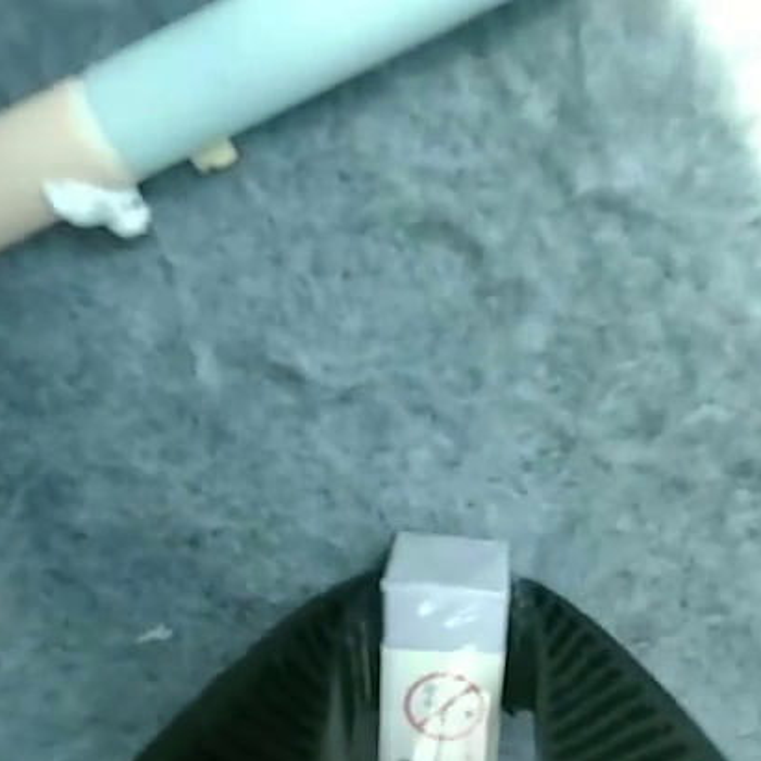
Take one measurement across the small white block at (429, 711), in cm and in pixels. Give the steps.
Real span ≈ 1.5 cm
Opposite edges: (380, 710), (499, 713)
Apparent span = √((499 − 380)² + (713 − 710)²) = 119 px
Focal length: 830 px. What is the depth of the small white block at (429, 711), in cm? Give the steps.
Distance from the camera = focal length × real span ÷ apparent span = 830 × 1.5 ÷ 119 = 10.5 cm
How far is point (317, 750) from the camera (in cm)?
9.1
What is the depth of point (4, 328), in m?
0.107
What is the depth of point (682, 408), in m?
0.111
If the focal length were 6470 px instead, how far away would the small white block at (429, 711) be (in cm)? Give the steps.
Distance from the camera = focal length × real span ÷ apparent span = 6470 × 1.5 ÷ 119 = 81.6 cm
